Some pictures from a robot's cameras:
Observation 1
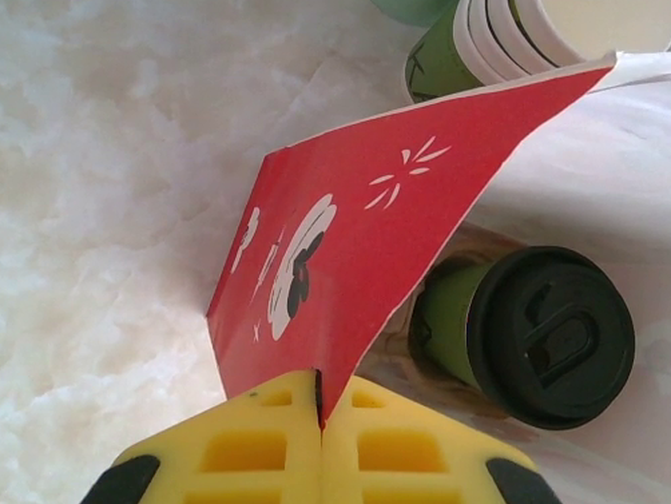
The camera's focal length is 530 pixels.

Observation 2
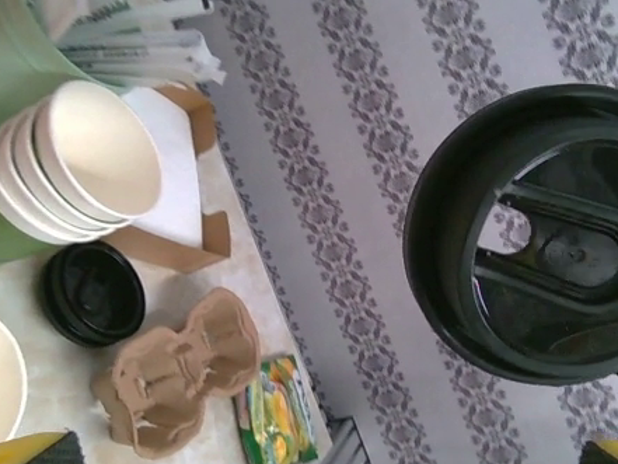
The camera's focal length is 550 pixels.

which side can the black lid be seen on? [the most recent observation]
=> left
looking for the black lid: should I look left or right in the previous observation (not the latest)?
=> right
